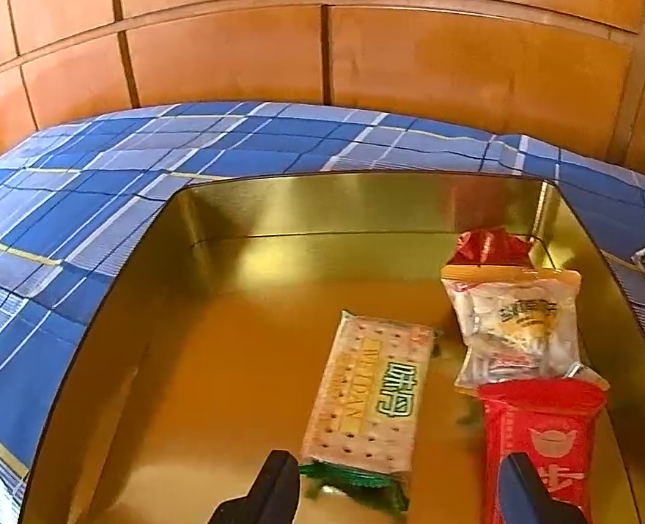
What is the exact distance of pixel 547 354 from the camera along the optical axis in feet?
0.664

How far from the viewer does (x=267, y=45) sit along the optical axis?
0.590m

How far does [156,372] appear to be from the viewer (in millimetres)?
258

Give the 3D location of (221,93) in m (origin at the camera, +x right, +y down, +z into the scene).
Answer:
(-0.164, -0.268, 0.668)

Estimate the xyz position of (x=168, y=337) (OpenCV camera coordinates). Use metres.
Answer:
(-0.102, 0.046, 0.281)

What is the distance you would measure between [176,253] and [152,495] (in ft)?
0.579

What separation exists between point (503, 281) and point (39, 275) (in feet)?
1.258

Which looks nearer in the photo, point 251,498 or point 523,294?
point 251,498

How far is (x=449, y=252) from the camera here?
12.37 inches

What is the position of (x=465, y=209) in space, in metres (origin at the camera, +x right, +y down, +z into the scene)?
(0.103, -0.041, 0.318)

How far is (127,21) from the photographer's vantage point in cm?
64.4

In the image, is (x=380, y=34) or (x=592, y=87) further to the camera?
(x=380, y=34)

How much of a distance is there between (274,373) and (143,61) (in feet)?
2.191

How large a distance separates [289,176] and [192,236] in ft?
0.298

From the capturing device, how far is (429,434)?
207mm

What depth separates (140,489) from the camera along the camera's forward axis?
19.7 centimetres

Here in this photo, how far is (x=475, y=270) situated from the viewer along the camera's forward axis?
0.242 meters

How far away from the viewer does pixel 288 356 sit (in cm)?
25.9

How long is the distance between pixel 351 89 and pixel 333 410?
0.490m

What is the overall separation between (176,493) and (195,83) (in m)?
0.642

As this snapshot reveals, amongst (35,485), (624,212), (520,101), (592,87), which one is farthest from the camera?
(520,101)

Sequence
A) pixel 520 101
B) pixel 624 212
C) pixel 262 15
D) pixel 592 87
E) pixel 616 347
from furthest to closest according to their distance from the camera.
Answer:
pixel 262 15
pixel 520 101
pixel 592 87
pixel 624 212
pixel 616 347
